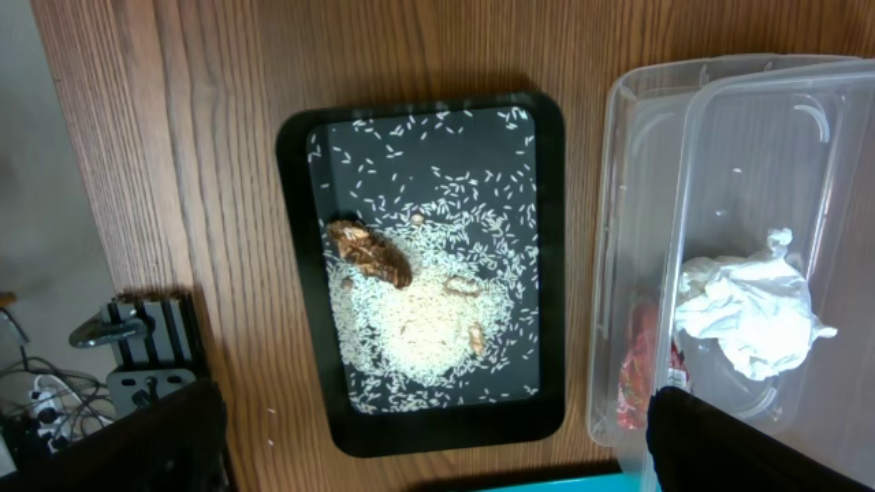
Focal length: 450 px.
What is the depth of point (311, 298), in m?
0.350
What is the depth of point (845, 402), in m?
0.404
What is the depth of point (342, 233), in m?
0.328
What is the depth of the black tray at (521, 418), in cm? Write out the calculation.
Actual size ≈ 20.6 cm
Edge pixels: (303, 286), (563, 264)
Apparent size = √((563 - 303)² + (286 - 264)²) = 261 px
Depth = focal length × actual size / apparent size = 450 × 20.6 / 261 = 35.5 cm
